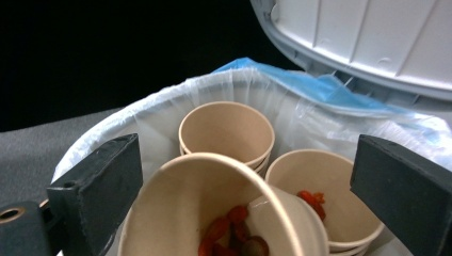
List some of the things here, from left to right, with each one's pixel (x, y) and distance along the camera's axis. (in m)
- beige paper cup: [232, 129], 0.214 m
- clear plastic bag: [304, 111], 0.199 m
- red food scrap: [316, 201], 0.192 m
- beige paper cup: [341, 173], 0.176 m
- white plastic lid: [400, 52], 0.145 m

